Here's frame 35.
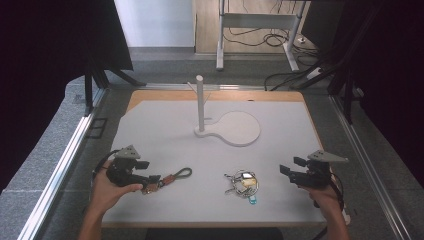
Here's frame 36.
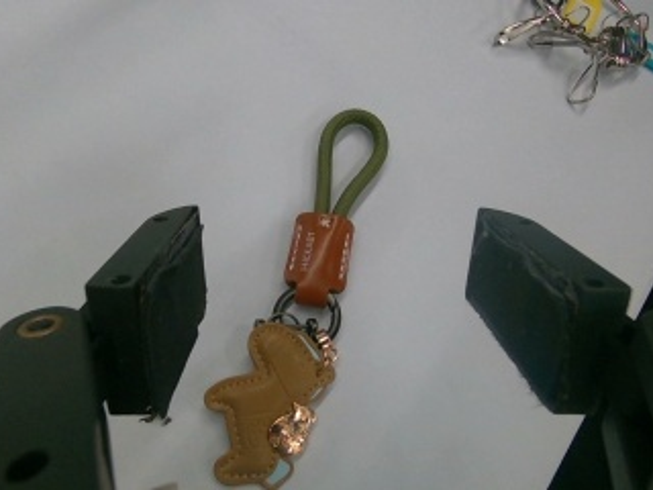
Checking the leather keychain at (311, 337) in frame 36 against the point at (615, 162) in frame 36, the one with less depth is the leather keychain at (311, 337) in frame 36.
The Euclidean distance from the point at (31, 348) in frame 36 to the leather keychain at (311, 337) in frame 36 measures 11.6 cm.
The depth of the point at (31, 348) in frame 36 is 6.6 cm.
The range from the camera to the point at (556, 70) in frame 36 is 27.7 cm.
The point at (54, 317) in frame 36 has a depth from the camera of 7.3 cm.
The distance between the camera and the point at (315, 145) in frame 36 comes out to 21.9 cm.
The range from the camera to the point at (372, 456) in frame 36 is 17.0 cm.
